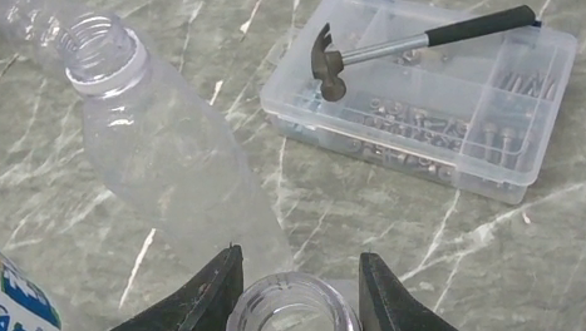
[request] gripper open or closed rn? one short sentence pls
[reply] The fingers are spread apart rather than shut, with a clear round rim between them.
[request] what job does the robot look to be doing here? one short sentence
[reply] It seems to be handling clear plastic items, probably picking up or placing a bottle, though one frame can't confirm it.
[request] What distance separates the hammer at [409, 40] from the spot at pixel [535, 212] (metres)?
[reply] 0.151
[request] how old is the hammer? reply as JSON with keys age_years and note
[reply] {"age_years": null, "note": "can't tell the hammer's age from a photo"}
